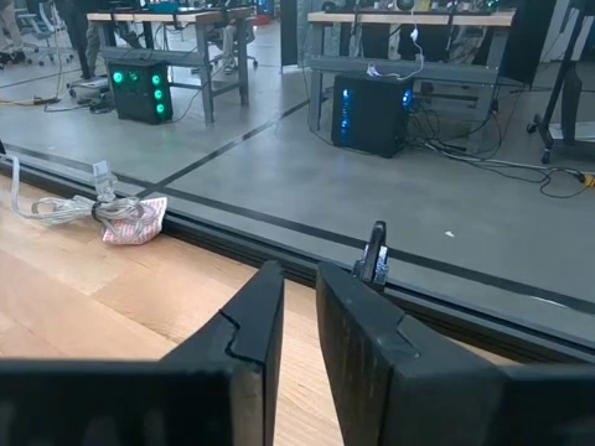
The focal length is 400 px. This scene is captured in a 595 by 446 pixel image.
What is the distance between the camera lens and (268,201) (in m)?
1.98

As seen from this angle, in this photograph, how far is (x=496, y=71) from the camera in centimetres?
224.7

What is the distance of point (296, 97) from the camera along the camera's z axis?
3515mm

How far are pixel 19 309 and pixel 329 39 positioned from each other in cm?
283.9

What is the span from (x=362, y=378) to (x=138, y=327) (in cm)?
26.5

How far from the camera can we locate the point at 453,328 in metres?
0.30

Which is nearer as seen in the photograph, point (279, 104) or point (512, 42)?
point (512, 42)

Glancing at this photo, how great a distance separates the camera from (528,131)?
9.290 ft

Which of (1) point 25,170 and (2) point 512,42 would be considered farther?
(2) point 512,42

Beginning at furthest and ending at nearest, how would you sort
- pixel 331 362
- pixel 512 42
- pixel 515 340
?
pixel 512 42, pixel 515 340, pixel 331 362

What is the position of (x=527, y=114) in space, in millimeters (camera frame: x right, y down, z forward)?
(1691, -802, 3123)

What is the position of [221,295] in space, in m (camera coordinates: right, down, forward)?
(-0.064, 0.060, 0.330)

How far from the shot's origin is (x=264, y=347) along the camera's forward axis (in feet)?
0.21

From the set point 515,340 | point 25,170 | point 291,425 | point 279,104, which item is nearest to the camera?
point 291,425

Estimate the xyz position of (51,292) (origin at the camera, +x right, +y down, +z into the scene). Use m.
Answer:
(-0.210, 0.060, 0.325)

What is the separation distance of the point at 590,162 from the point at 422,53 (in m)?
1.15

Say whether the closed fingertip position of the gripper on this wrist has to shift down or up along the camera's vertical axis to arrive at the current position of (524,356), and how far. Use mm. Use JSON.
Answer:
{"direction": "down", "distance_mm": 71}

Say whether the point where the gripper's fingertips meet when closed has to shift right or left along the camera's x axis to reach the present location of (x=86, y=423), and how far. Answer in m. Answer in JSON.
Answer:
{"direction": "left", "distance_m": 0.020}

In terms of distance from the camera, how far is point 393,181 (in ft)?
7.18

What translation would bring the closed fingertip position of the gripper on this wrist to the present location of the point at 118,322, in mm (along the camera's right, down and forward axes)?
(-139, 58, 189)

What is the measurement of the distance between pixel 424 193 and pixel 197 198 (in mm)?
1133

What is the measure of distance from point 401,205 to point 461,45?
1144 mm

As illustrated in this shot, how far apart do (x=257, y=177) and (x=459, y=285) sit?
117.1 centimetres

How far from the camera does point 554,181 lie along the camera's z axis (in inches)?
87.30

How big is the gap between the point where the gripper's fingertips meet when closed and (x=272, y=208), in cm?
181.8

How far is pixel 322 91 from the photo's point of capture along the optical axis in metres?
3.07

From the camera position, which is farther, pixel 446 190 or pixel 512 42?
pixel 512 42
